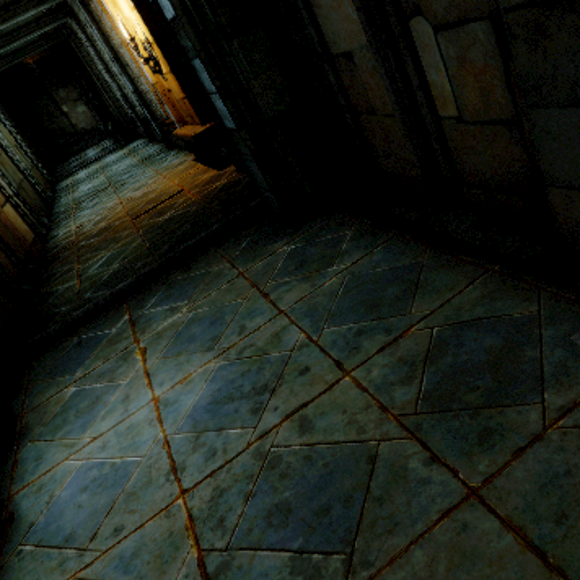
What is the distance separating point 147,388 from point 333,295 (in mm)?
1316

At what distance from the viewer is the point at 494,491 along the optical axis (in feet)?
5.45

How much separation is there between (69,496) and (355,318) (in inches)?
70.1

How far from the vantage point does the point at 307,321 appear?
3.12 meters

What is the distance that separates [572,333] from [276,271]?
2293 mm

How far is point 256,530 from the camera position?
202 centimetres

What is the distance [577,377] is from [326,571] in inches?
45.1

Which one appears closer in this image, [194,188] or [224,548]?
[224,548]

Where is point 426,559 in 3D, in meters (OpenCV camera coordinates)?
(0.43, 0.85, 1.59)

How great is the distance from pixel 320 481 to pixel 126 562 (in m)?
0.90

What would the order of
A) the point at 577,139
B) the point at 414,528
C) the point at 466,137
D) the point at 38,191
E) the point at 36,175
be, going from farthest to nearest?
the point at 36,175 > the point at 38,191 > the point at 466,137 > the point at 577,139 > the point at 414,528

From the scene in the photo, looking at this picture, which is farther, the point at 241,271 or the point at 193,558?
the point at 241,271

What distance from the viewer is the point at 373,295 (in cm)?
301

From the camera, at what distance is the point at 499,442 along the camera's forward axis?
1800mm

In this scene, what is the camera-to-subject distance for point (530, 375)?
1974 millimetres

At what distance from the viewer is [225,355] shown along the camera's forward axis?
3.25m

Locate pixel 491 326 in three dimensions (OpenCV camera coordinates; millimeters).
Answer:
(927, 171, 2312)

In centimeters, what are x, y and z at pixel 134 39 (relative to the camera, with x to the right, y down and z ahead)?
(-229, -373, 816)

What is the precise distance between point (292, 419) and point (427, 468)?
77 centimetres

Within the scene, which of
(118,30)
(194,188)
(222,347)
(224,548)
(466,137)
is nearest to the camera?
(224,548)

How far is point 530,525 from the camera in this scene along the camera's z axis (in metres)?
1.51

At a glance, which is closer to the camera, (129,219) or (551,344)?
(551,344)

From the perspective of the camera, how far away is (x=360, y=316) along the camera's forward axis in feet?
9.49
